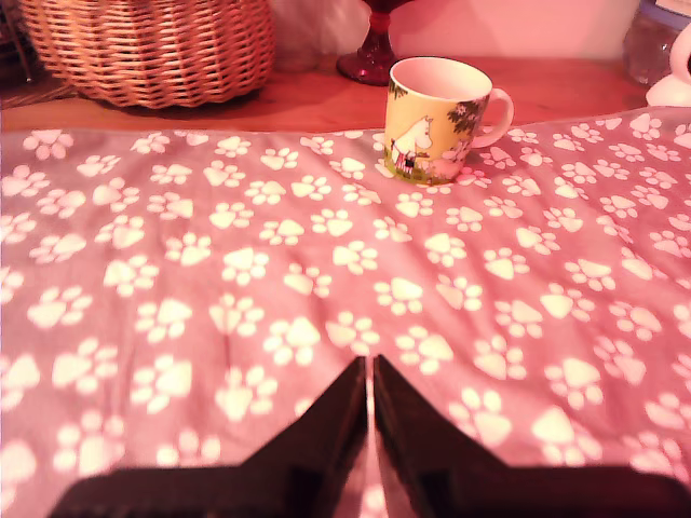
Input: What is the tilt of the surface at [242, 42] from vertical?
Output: approx. 4 deg
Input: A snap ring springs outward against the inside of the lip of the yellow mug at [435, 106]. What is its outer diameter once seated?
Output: approx. 7.6 cm
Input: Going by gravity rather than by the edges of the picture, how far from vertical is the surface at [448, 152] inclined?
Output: approx. 6 deg
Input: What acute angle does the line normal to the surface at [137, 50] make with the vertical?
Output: approx. 87 deg
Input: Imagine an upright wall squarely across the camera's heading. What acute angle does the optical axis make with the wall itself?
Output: approx. 48 deg
